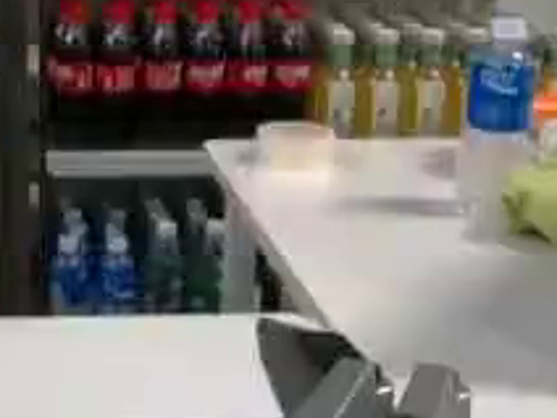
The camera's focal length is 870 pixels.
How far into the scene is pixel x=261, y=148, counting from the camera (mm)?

1133 mm

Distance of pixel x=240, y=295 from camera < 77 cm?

no

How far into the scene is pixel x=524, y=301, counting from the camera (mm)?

776 mm

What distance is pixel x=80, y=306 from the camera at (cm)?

140.4 cm

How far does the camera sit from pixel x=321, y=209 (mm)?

980 mm

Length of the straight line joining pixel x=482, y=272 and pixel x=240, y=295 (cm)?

49.6 cm

